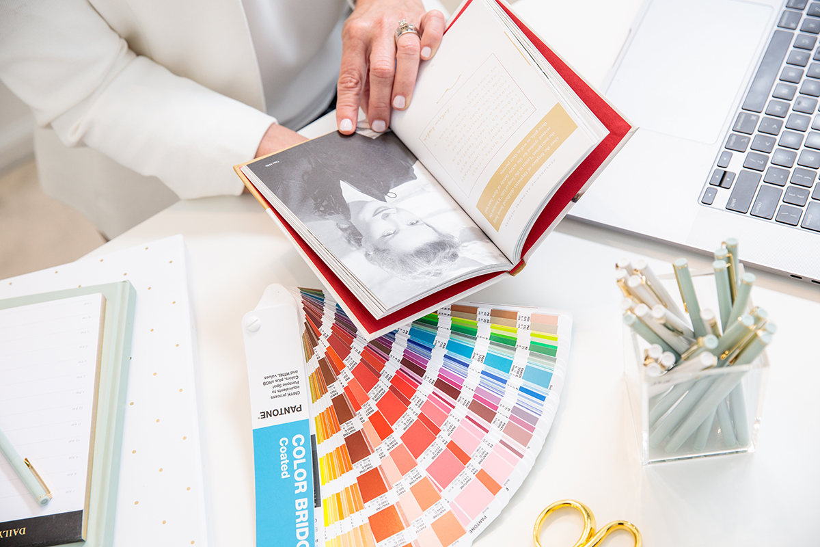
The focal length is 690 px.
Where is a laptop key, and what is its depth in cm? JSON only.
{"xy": [769, 70], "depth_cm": 62.0}
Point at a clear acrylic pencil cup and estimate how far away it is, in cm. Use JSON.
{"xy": [693, 405], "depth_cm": 42.5}
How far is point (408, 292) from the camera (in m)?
0.49
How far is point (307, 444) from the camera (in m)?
0.49
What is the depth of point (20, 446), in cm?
49.7
